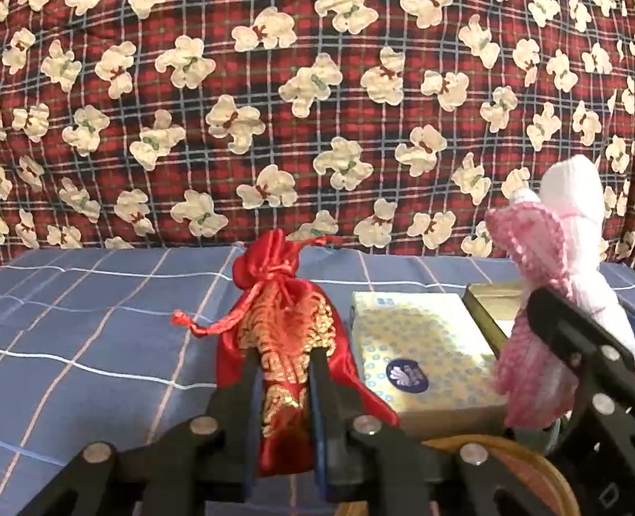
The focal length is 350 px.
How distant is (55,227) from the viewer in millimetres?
446

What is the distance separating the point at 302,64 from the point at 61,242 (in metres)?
0.461

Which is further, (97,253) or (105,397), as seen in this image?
(97,253)

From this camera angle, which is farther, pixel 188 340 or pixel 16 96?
pixel 16 96

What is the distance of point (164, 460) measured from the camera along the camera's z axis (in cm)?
5.9

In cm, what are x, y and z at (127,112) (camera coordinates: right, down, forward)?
(-23.7, -18.9, 37.0)

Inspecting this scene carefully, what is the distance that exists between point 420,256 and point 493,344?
0.916 feet

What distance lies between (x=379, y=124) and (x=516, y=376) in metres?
0.371

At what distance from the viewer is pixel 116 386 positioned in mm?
210

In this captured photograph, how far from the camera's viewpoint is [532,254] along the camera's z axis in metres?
0.118

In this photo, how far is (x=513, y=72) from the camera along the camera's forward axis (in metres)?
0.405

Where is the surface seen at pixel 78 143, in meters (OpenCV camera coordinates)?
(-0.319, -0.160, 0.373)

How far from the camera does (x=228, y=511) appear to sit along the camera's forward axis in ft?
0.459

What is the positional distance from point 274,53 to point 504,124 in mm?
343

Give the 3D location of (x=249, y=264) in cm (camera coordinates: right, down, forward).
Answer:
(-3.2, 0.3, 16.2)

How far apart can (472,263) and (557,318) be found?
40.7 cm

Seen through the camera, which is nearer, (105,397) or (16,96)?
(105,397)

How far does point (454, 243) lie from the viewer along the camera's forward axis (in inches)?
20.38

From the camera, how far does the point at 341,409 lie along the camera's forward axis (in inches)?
3.38

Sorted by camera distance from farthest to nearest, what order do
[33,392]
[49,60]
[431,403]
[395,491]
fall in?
[49,60] → [33,392] → [431,403] → [395,491]

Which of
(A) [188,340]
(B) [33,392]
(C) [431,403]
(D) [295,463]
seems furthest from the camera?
(A) [188,340]

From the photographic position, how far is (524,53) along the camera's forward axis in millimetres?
393

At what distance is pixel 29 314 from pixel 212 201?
270 mm
